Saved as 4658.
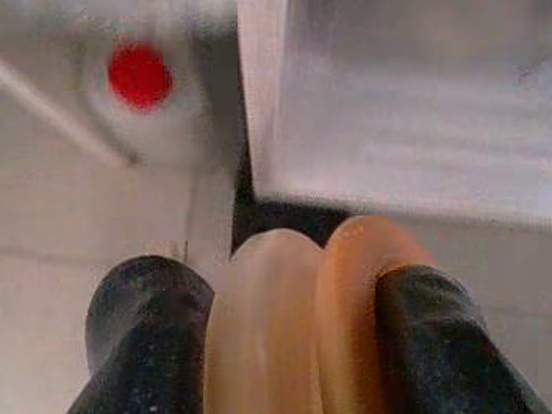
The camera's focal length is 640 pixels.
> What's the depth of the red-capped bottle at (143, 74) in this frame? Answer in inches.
18.8 inches
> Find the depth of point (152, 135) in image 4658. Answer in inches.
21.5 inches
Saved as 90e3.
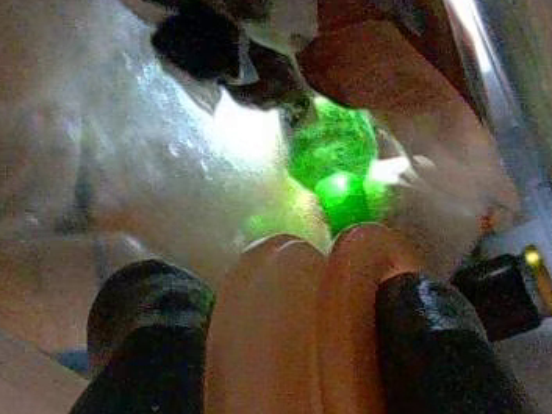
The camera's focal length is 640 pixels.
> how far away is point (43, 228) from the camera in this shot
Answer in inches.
13.8 inches
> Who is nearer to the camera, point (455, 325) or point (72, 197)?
point (455, 325)
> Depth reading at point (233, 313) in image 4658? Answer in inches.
3.3 inches
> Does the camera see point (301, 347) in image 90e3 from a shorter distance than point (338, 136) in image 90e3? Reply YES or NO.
YES
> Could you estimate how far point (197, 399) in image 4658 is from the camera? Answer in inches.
2.6 inches
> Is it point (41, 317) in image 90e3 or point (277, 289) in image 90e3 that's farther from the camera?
point (41, 317) in image 90e3
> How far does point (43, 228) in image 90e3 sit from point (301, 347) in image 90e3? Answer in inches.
11.9 inches
